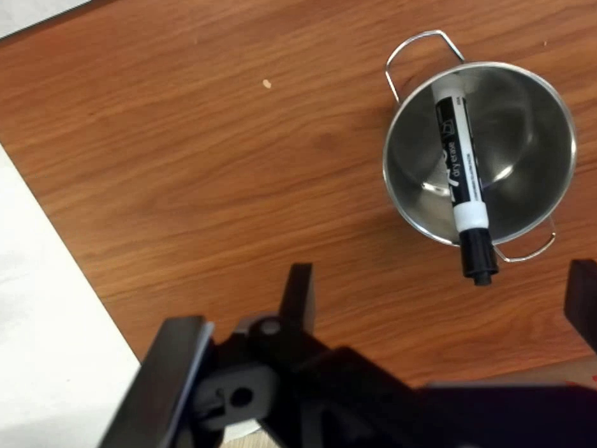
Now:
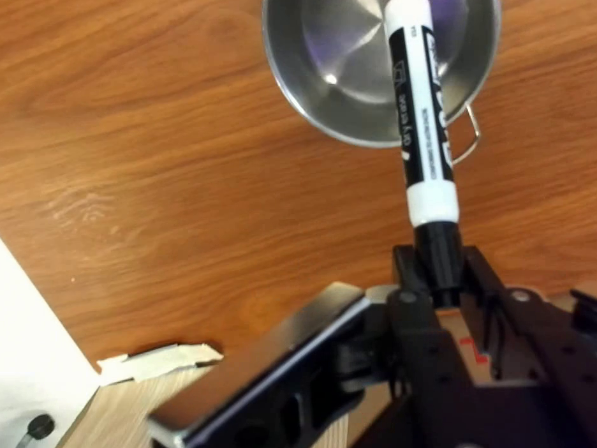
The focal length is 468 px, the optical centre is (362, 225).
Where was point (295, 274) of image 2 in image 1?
[373, 339]
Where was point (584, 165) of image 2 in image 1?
out of view
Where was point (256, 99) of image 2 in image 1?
[347, 194]
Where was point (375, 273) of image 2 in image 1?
[447, 337]
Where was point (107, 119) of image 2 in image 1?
[217, 214]
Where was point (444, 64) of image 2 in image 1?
[512, 164]
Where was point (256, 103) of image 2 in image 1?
[346, 198]
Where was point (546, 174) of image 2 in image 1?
out of view
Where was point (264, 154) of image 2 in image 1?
[351, 239]
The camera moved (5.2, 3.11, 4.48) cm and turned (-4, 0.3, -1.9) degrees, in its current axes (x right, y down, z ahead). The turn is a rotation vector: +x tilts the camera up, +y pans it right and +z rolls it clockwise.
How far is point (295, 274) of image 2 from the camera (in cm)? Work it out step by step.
Match in image 1: (373, 339)
Lens distortion: small
Without the rotation = (373, 339) rotated by (4, -0.3, 1.9) degrees = (367, 305)
Shift in x = 367 - 295 = 72 px
Pixels from centre = 367 - 362 = 5 px
Depth = (focal length * move right - pixels from centre * move ahead) / shift = (468 * 5.2 - 5 * 4.48) / 72 = (2433.6 - 22.4) / 72 = 2411.2 / 72 = 33.5 cm
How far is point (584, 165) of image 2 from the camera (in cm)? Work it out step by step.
Match in image 1: out of view, so can't triangulate
Estimated depth ~ 28.7 cm
